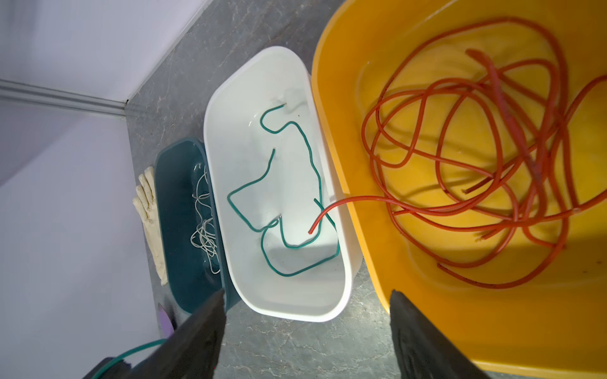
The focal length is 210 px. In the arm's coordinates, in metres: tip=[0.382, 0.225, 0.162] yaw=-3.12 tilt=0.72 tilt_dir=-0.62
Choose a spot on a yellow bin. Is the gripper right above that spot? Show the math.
Yellow bin: at (341, 114)
Where the gripper would land: (365, 247)
Offset right in the picture ≈ -0.032 m
Offset up in the picture ≈ 0.101 m
Picture right, in the arm's axes = (cos(yaw), sin(yaw)) = (cos(-3.12), sin(-3.12)) = (-1.000, -0.022)
Picture up, in the arm's axes = (-sin(yaw), cos(yaw)) = (0.022, -1.000)
Move = offset right * picture right + offset up * picture up = -0.032 * (-1.000, -0.022) + 0.101 * (0.022, -1.000) = (0.034, -0.100) m
Target = tip + move = (0.382, 0.225) + (0.034, -0.100) = (0.416, 0.125) m
Length of the move = sqrt(0.034^2 + (-0.100)^2) = 0.106 m
Lined up (within 0.02 m)? 0.106 >= 0.02, so no
